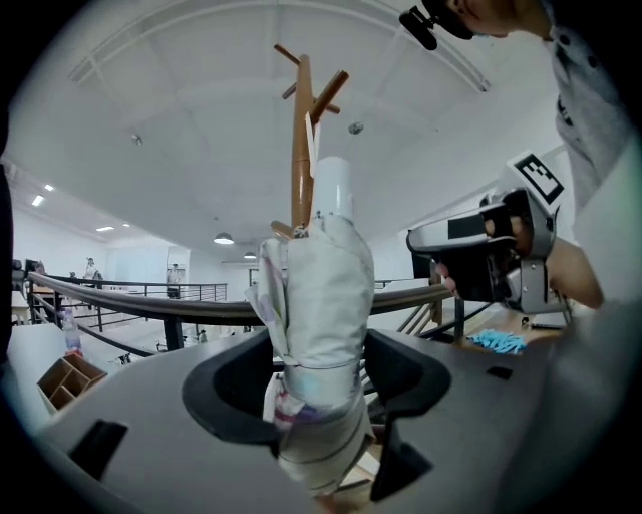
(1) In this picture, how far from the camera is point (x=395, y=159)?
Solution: 2.98 metres
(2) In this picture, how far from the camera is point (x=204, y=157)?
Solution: 2.32 metres
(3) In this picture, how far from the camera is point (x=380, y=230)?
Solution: 4.29 metres
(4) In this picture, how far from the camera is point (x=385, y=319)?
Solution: 2.24 metres
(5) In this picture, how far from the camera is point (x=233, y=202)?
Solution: 3.88 metres
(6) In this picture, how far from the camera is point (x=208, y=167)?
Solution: 2.58 metres
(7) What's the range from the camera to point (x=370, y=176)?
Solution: 3.52 metres
